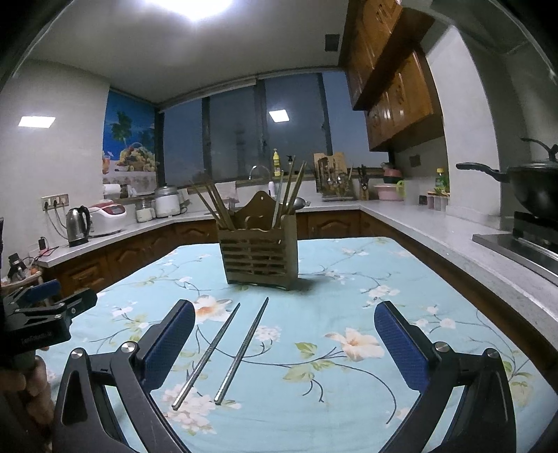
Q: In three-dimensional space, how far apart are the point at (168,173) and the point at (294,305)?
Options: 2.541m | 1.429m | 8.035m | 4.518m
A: 2.541m
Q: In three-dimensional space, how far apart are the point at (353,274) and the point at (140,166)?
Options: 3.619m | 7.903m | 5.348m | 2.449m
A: 2.449m
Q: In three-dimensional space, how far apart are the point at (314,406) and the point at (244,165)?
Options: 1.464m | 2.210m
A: 2.210m
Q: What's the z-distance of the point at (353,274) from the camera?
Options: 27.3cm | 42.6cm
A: 42.6cm
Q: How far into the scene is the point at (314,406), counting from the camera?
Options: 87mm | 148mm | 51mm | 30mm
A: 148mm
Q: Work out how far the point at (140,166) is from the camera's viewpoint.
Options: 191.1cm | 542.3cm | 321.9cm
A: 191.1cm
